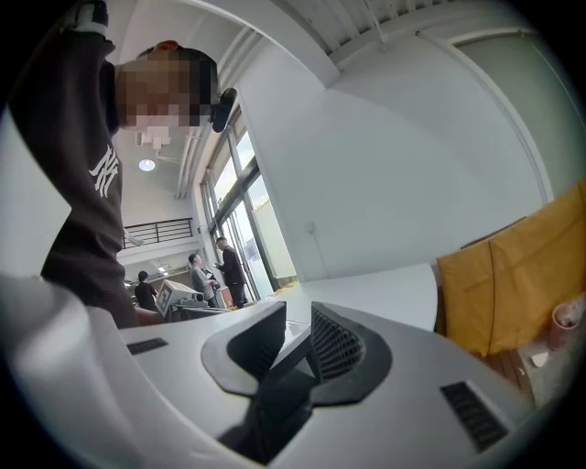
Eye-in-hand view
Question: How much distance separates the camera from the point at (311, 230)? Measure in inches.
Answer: 48.9 inches

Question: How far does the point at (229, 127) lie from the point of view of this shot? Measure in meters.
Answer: 2.468 meters

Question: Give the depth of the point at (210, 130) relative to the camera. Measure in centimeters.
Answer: 247.0 centimeters

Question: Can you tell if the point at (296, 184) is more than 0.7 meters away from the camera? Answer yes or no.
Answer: Yes

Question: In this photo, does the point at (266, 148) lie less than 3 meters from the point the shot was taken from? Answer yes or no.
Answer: Yes

